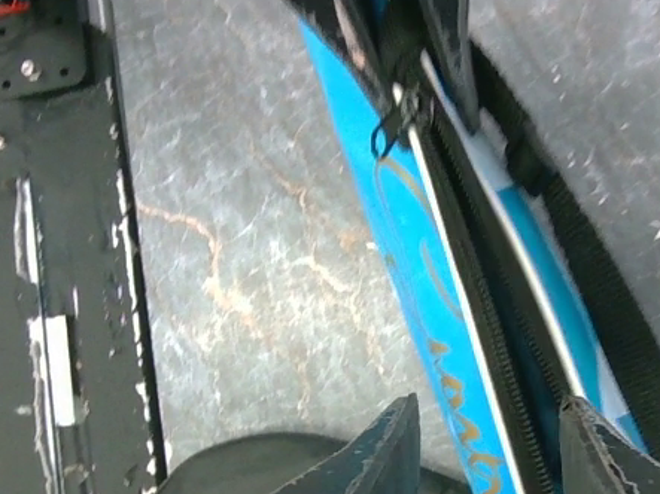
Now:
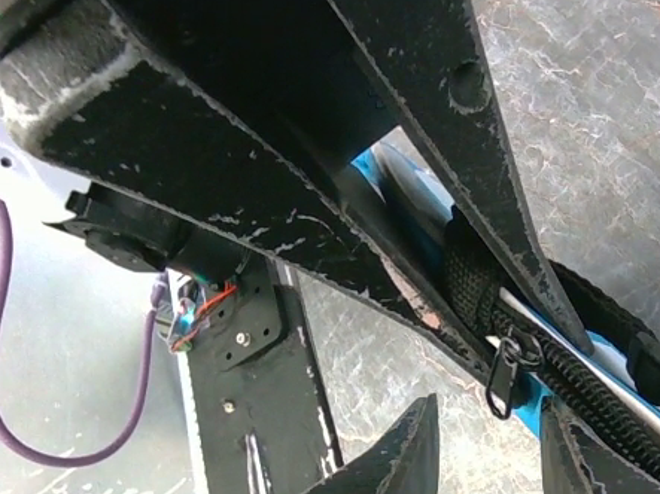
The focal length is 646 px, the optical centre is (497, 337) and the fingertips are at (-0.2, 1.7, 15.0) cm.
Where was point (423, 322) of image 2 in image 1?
[352, 59]
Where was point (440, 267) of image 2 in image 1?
[381, 16]
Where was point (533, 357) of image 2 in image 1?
[425, 118]
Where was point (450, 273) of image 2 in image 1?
[387, 25]
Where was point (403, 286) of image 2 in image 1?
[344, 23]
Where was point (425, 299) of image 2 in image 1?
[358, 41]
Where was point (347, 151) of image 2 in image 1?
out of view
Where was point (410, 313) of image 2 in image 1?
[344, 48]
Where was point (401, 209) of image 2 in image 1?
out of view
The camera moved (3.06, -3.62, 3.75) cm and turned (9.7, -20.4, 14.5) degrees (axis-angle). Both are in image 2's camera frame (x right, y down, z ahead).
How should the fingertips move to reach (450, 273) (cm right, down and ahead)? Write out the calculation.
In image 1: (387, 25)
Lens distortion: small
Corrected for the turn = (387, 25) rotated by (-9.7, 20.4, -14.5) degrees = (561, 160)
Parallax in y = 160 - 273 = -113 px
Pixels from centre = 160 - 337 = -177 px
Depth = (focal length * move down - pixels from centre * move ahead) / parallax = (646 * (-3.62) - (-177) * 3.75) / (-113) = (-2338.52 - (-663.75)) / (-113) = -1674.77 / (-113) = 14.8 cm
Right of the camera = (x - centre x) * depth / focal length = (450 - 497) * 14.8 / 646 = -1.1 cm
Down from the camera = (y - centre y) * depth / focal length = (273 - 337) * 14.8 / 646 = -1.5 cm
From the fingertips = (right, down, depth) - fingertips = (-1.1, -1.5, 14.8) - (-0.2, 1.7, 15.0) = (-0.9, -3.2, -0.2) cm
Would the fingertips close on that exact spot? no
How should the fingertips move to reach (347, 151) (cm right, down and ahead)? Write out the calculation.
In image 1: out of view, so can't triangulate
Depth ≈ 13.3 cm
Right of the camera = (x - centre x) * depth / focal length = (347 - 497) * 13.3 / 646 = -3.1 cm
Down from the camera = (y - centre y) * depth / focal length = (151 - 337) * 13.3 / 646 = -3.8 cm
From the fingertips = (right, down, depth) - fingertips = (-3.1, -3.8, 13.3) - (-0.2, 1.7, 15.0) = (-2.9, -5.5, -1.7) cm
Would the fingertips close on that exact spot? no
